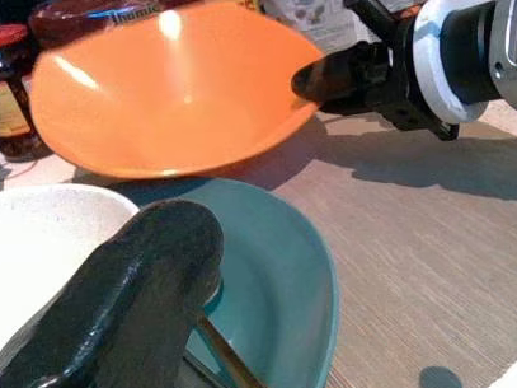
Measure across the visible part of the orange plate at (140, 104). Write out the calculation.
Physical size ≈ 18.9 cm
Opposite edges: (43, 135), (318, 50)
Apparent size = √((318 - 43)² + (135 - 50)²) = 288 px
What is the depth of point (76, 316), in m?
0.063
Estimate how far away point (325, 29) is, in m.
0.467
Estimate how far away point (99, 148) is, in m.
0.325
